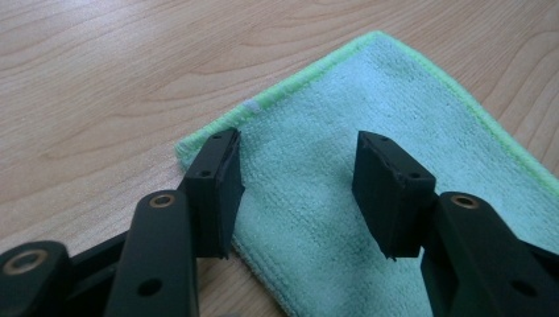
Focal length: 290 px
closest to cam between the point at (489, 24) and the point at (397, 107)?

The point at (397, 107)

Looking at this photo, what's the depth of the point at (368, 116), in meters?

~0.122 m

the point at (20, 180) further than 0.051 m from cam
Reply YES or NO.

YES

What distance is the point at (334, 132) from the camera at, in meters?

~0.112 m

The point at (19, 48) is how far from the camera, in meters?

~0.115 m

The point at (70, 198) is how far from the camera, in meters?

~0.097 m

